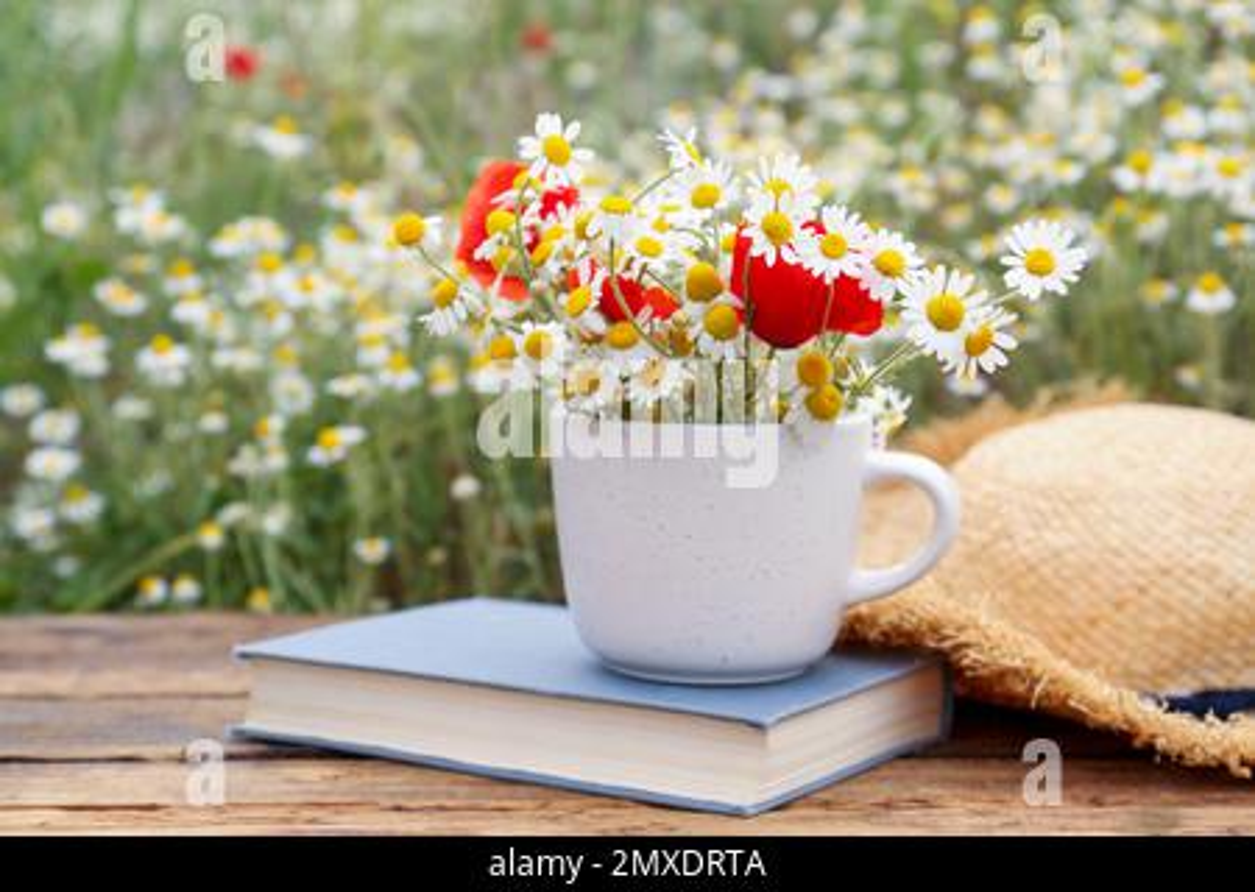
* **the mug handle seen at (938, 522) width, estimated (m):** 0.033
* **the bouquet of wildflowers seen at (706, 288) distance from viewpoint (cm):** 91.1
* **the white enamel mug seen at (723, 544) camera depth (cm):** 94.4
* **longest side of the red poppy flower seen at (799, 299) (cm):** 4.5
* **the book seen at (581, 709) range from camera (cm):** 94.5
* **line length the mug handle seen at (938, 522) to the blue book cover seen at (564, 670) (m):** 0.126
